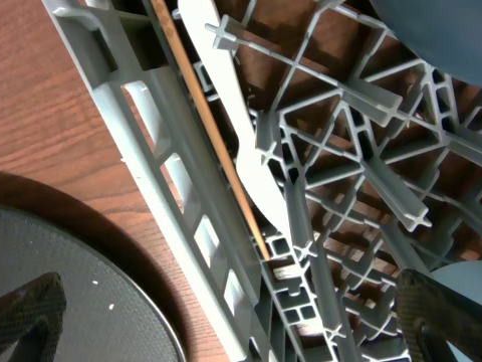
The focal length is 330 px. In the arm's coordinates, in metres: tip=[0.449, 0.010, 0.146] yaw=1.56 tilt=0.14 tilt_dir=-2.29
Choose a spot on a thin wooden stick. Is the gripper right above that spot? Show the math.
Thin wooden stick: at (203, 107)
Going straight down, the gripper lands at: (251, 169)
Offset right in the picture ≈ -0.031 m
Offset up in the picture ≈ 0.039 m
Picture right, in the arm's axes = (cos(yaw), sin(yaw)) = (cos(1.56), sin(1.56)) = (0.011, 1.000)
Picture up, in the arm's axes = (-sin(yaw), cos(yaw)) = (-1.000, 0.011)
Move = offset right × picture right + offset up × picture up = -0.031 × (0.011, 1.000) + 0.039 × (-1.000, 0.011) = (-0.039, -0.031) m
Goal = tip + move = (0.449, 0.010) + (-0.039, -0.031) = (0.410, -0.021) m
Distance to move = √((-0.039)² + (-0.031)²) = 0.050 m
Lined up (within 0.02 m)? 0.050 ≥ 0.02, so no
